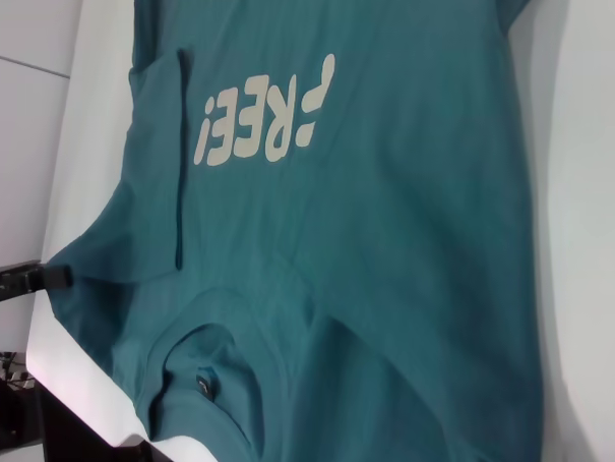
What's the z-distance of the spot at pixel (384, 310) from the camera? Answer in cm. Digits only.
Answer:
26.2
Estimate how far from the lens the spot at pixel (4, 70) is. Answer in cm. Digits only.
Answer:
84.6
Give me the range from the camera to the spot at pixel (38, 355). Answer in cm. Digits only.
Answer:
79.8
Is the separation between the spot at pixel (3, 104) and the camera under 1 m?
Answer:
Yep
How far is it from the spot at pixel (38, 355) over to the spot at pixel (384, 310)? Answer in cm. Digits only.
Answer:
66.8
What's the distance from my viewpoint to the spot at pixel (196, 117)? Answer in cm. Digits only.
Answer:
47.8
